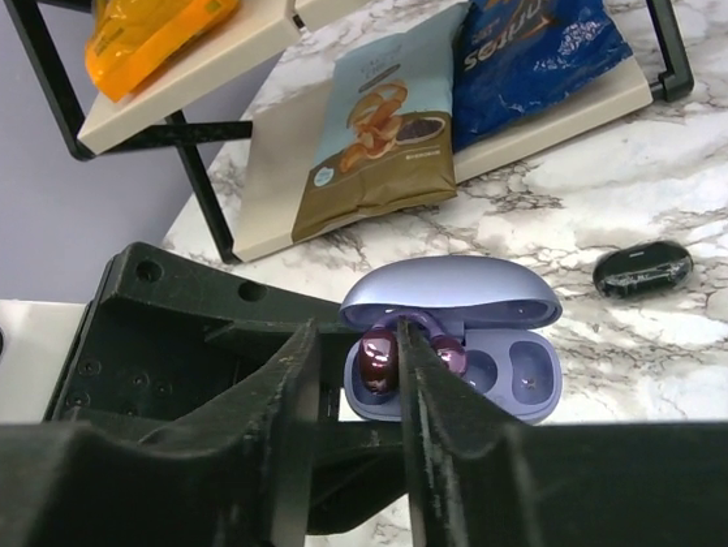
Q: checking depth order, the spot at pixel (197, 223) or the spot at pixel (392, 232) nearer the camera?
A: spot at pixel (392, 232)
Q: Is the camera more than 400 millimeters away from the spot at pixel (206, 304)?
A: Nope
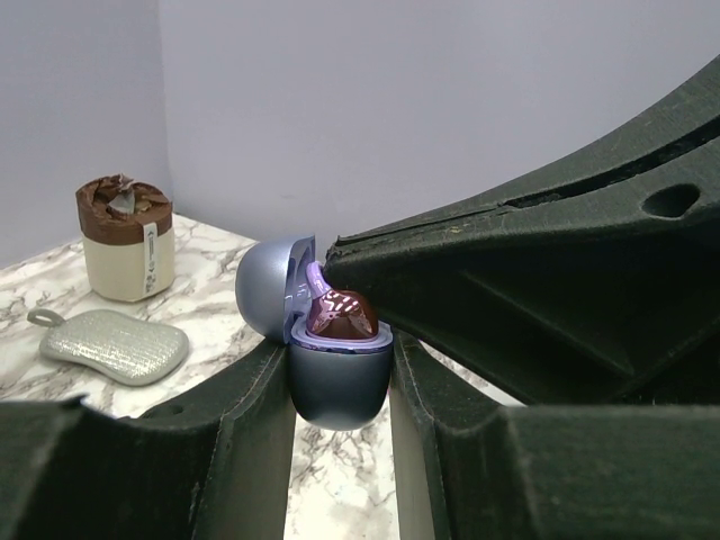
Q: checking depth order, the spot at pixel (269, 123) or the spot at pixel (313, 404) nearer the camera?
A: spot at pixel (313, 404)
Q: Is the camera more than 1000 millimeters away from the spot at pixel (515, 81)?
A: Nope
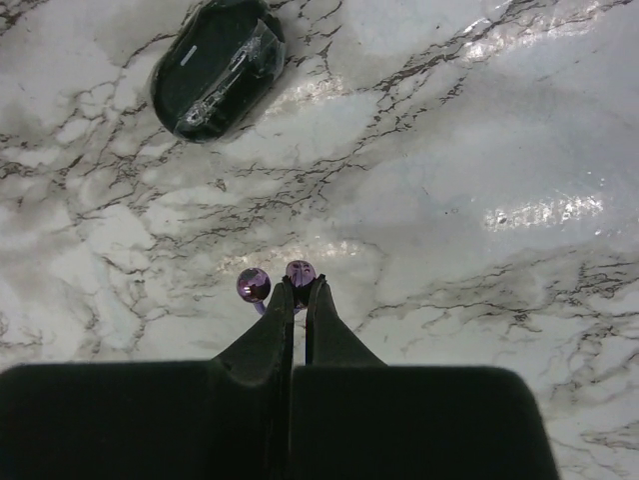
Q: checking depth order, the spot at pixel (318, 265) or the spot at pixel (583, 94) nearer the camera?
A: spot at pixel (583, 94)
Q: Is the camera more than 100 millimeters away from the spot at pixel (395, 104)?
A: Yep
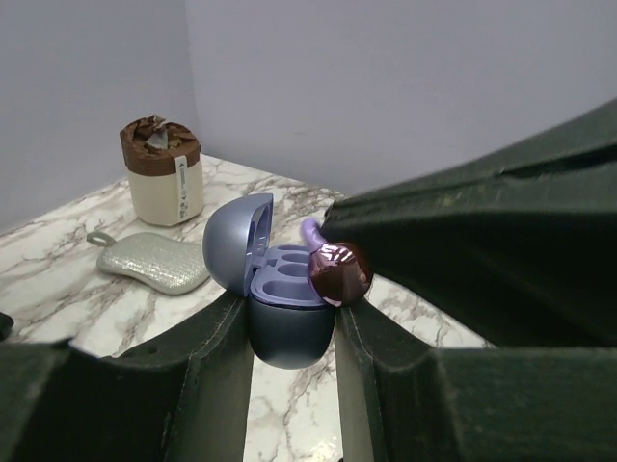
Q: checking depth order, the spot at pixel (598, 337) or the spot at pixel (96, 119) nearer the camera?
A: spot at pixel (598, 337)
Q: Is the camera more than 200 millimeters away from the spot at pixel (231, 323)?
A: Nope
